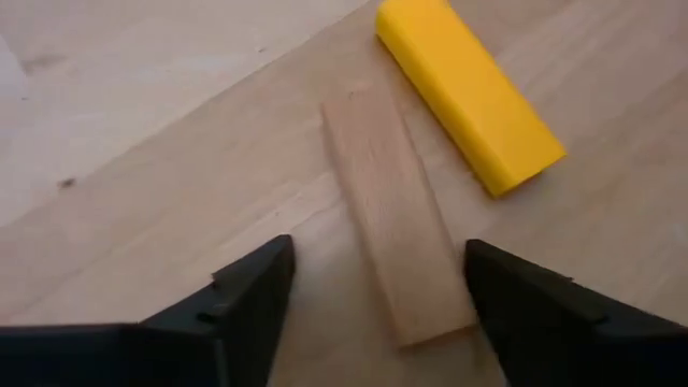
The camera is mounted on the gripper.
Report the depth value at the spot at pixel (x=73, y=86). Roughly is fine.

122 mm

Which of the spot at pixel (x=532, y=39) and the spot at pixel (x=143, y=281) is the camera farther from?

the spot at pixel (x=532, y=39)

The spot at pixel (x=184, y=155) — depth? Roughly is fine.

116 mm

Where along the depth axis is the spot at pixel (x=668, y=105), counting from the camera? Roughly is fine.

121 mm

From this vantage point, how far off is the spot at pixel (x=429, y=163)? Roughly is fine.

116 mm

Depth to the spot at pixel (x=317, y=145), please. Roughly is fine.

117 mm

